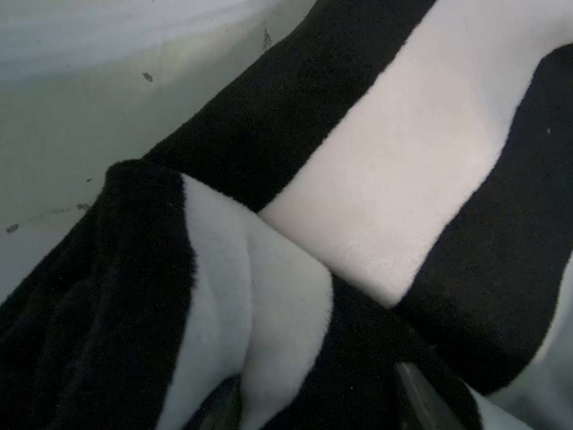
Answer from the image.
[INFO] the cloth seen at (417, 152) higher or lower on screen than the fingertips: higher
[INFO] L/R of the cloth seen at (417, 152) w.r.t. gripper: right
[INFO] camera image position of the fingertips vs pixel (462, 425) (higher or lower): higher
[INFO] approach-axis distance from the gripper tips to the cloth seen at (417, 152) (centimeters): 6.1
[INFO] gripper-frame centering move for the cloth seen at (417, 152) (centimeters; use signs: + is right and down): [3.9, -3.7]
